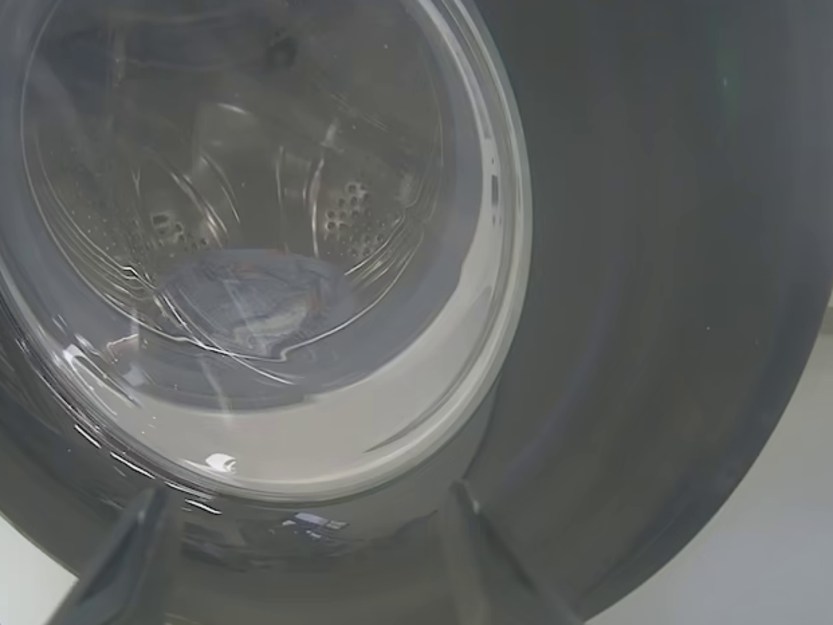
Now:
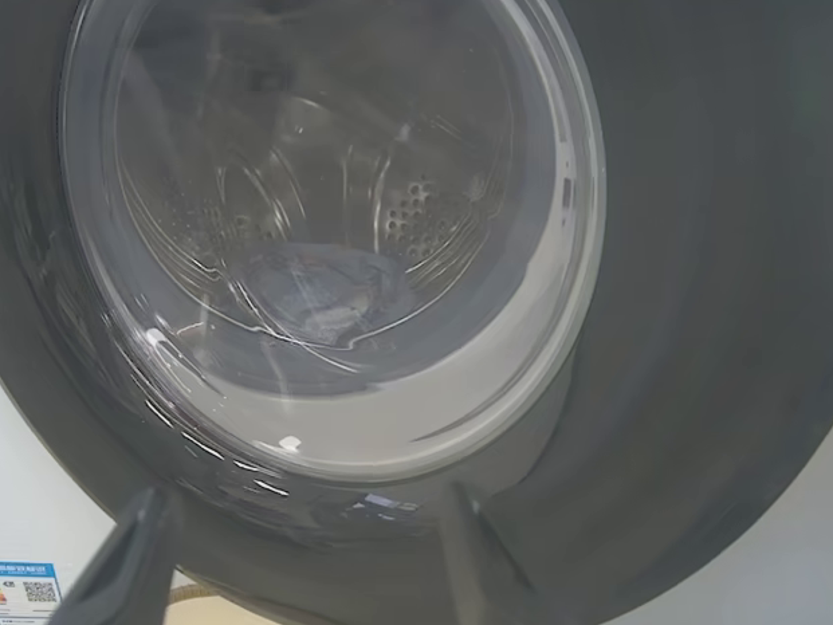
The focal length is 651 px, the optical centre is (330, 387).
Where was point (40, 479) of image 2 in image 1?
out of view
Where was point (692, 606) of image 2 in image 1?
[653, 590]
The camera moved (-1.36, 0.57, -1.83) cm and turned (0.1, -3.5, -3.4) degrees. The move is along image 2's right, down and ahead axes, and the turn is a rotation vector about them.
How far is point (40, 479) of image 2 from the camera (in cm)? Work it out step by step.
Match in image 1: out of view, so can't triangulate
Depth by eye ≈ 49.7 cm
